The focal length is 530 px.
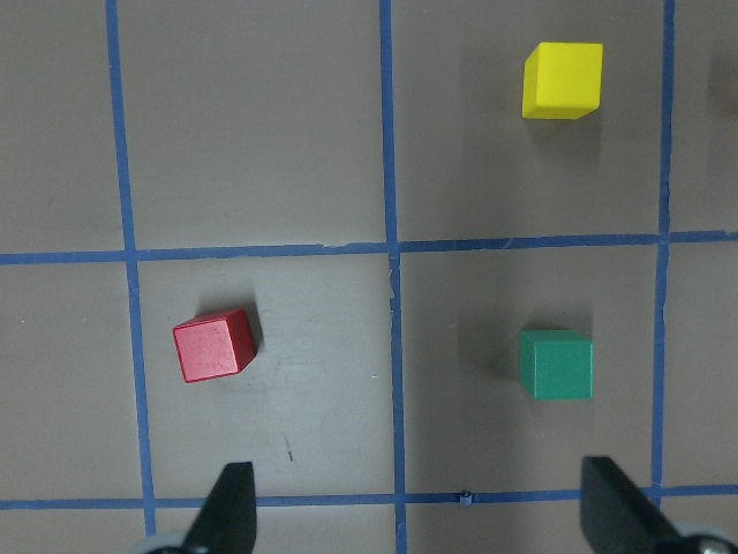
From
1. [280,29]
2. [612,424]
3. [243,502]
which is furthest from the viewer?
[612,424]

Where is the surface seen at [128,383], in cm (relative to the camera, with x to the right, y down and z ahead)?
(-23.1, 10.1, 50.1)

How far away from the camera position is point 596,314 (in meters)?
0.484

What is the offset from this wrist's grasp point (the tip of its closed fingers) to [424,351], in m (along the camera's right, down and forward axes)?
(0.035, 0.011, 0.331)

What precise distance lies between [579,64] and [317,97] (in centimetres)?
21.6

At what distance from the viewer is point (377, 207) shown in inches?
18.80

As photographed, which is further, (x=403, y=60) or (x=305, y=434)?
(x=305, y=434)

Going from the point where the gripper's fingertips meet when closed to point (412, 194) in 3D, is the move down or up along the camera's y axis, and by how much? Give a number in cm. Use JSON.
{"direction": "up", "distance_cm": 13.1}

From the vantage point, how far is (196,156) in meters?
0.475

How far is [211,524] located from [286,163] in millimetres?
394

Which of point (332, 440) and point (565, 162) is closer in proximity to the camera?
point (565, 162)

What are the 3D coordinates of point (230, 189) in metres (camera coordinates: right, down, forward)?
(-0.129, -0.077, 0.478)

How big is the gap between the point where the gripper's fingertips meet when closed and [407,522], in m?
0.392

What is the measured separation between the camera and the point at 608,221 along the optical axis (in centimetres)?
47.5

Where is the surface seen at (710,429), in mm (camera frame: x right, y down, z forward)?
(313, 143, 494)

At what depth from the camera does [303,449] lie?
1.656ft

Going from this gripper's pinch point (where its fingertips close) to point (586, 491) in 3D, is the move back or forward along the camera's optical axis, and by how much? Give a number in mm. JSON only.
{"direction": "back", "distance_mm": 18}

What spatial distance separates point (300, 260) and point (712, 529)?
1.528 ft

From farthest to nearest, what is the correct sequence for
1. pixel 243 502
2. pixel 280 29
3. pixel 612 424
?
pixel 612 424, pixel 280 29, pixel 243 502

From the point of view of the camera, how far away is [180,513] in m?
0.514

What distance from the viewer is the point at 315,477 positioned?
0.507 m

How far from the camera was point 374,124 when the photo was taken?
0.469 metres

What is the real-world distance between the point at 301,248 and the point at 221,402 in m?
0.164

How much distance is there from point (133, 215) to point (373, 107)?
9.30 inches

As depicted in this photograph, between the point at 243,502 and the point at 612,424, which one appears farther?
the point at 612,424

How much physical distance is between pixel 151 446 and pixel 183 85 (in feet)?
1.096

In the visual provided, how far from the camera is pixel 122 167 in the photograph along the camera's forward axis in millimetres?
478
